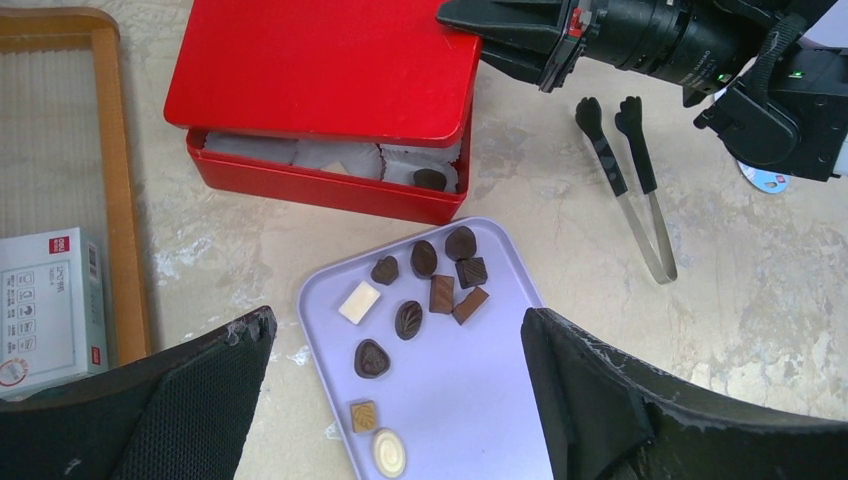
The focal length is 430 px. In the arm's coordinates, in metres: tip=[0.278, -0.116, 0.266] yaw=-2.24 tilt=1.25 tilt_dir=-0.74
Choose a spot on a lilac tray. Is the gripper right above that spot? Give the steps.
Lilac tray: at (451, 395)
Spot straight below the gripper: (364, 385)
Offset right in the image ≈ 0.078 m
Offset up in the image ≈ -0.007 m
Image right, in the arm's axes = (cos(yaw), sin(yaw)) = (cos(-2.24), sin(-2.24)) = (-0.620, -0.784)
Image up, in the arm's axes = (-sin(yaw), cos(yaw)) = (0.784, -0.620)
Move = offset right × image right + offset up × image up = 0.078 × (-0.620, -0.784) + (-0.007) × (0.784, -0.620) = (-0.054, -0.057) m
New position = tip + move = (0.278, -0.116) + (-0.054, -0.057) = (0.224, -0.173) m
Distance to move = √((-0.054)² + (-0.057)²) = 0.079 m
Lined up (within 0.02 m)? 0.079 ≥ 0.02, so no
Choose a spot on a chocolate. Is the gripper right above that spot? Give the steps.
Chocolate: at (372, 362)
Spot straight below the gripper: (364, 385)
Offset right in the image ≈ 0.006 m
Offset up in the image ≈ 0.017 m
Image right, in the arm's axes = (cos(yaw), sin(yaw)) = (cos(-2.24), sin(-2.24)) = (-0.620, -0.784)
Image up, in the arm's axes = (-sin(yaw), cos(yaw)) = (0.784, -0.620)
Move = offset right × image right + offset up × image up = 0.006 × (-0.620, -0.784) + 0.017 × (0.784, -0.620) = (0.010, -0.015) m
New position = tip + move = (0.278, -0.116) + (0.010, -0.015) = (0.288, -0.131) m
Distance to move = √(0.010² + (-0.015)²) = 0.018 m
Lined up (within 0.02 m)? 0.018 < 0.02, so yes
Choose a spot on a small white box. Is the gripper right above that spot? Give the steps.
Small white box: at (51, 295)
Spot straight below the gripper: (364, 385)
Offset right in the image ≈ -0.226 m
Offset up in the image ≈ 0.051 m
Image right, in the arm's axes = (cos(yaw), sin(yaw)) = (cos(-2.24), sin(-2.24)) = (-0.620, -0.784)
Image up, in the arm's axes = (-sin(yaw), cos(yaw)) = (0.784, -0.620)
Move = offset right × image right + offset up × image up = -0.226 × (-0.620, -0.784) + 0.051 × (0.784, -0.620) = (0.180, 0.146) m
New position = tip + move = (0.278, -0.116) + (0.180, 0.146) = (0.458, 0.030) m
Distance to move = √(0.180² + 0.146²) = 0.232 m
Lined up (within 0.02 m)? 0.232 ≥ 0.02, so no
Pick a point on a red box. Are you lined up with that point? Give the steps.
Red box: at (295, 69)
Spot straight below the gripper: (364, 385)
Offset right in the image ≈ -0.068 m
Offset up in the image ≈ 0.192 m
Image right, in the arm's axes = (cos(yaw), sin(yaw)) = (cos(-2.24), sin(-2.24)) = (-0.620, -0.784)
Image up, in the arm's axes = (-sin(yaw), cos(yaw)) = (0.784, -0.620)
Move = offset right × image right + offset up × image up = -0.068 × (-0.620, -0.784) + 0.192 × (0.784, -0.620) = (0.193, -0.066) m
New position = tip + move = (0.278, -0.116) + (0.193, -0.066) = (0.471, -0.182) m
Distance to move = √(0.193² + (-0.066)²) = 0.204 m
Lined up (within 0.02 m)? 0.204 ≥ 0.02, so no
